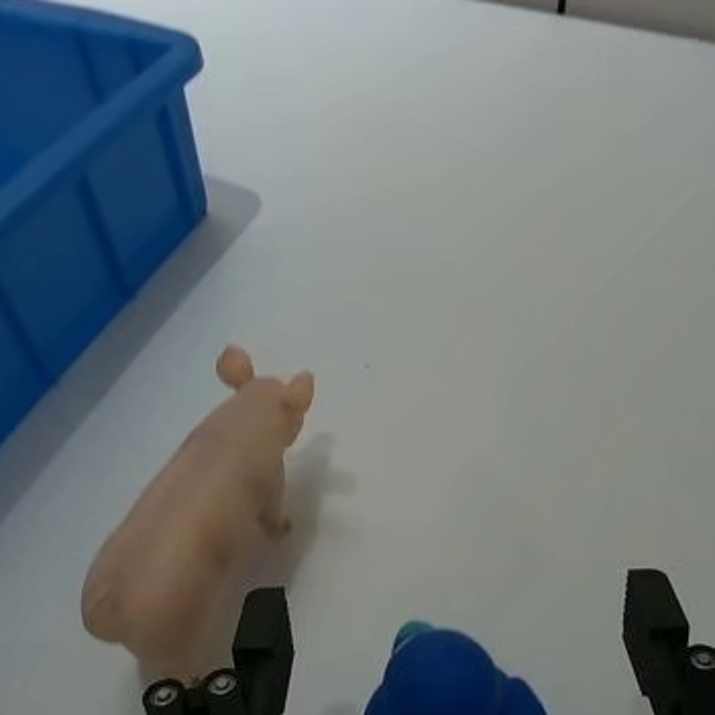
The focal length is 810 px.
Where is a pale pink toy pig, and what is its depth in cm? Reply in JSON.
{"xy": [196, 522], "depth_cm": 19.1}
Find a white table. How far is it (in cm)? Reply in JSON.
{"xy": [703, 318], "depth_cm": 30.8}
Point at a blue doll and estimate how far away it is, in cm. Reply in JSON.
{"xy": [455, 709], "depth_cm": 16.4}
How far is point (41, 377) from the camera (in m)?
0.27
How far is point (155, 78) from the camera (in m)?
0.27
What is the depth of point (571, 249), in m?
0.33
